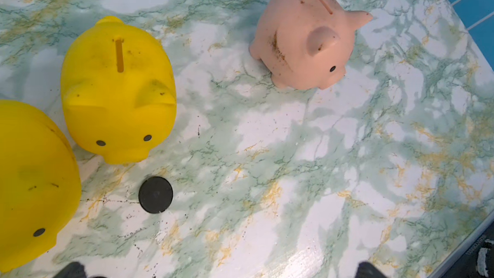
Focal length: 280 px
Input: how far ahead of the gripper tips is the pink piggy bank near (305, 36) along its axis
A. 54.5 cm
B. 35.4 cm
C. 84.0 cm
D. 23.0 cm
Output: D
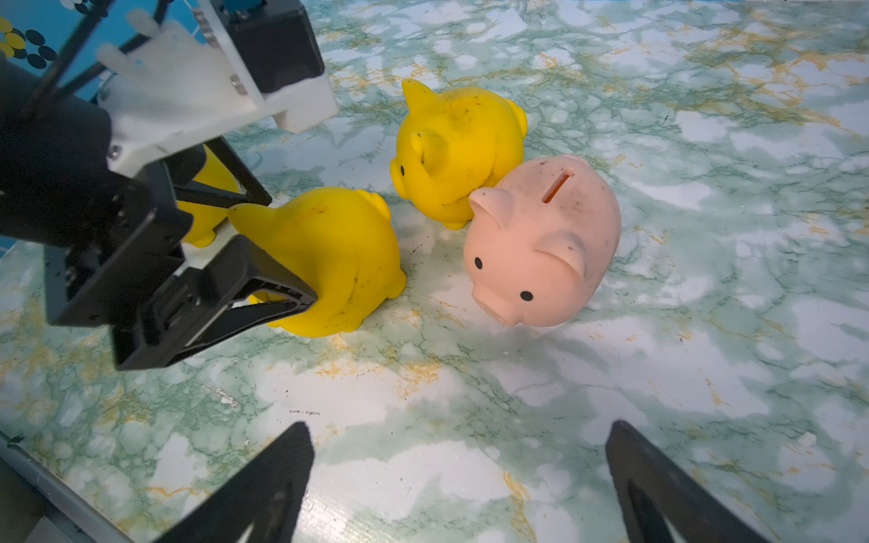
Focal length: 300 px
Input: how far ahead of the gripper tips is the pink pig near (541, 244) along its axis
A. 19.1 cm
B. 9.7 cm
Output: B
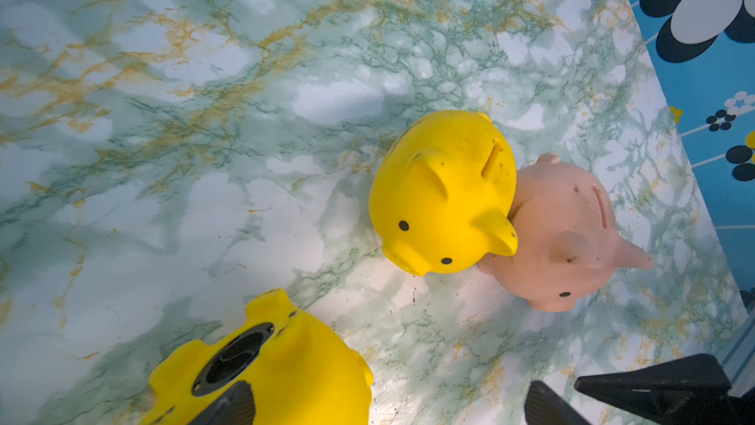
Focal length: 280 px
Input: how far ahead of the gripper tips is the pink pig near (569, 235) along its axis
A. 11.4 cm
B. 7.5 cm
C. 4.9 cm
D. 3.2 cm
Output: A
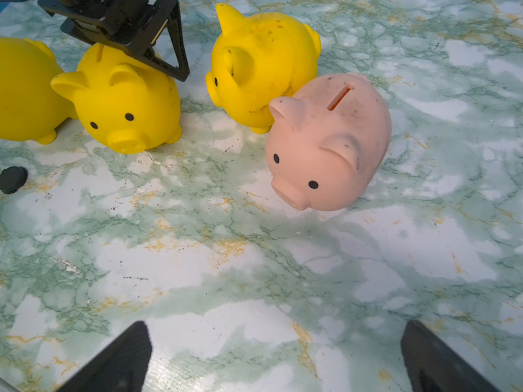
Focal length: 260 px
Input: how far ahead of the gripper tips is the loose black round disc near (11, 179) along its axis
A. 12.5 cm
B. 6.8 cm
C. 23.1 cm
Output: C
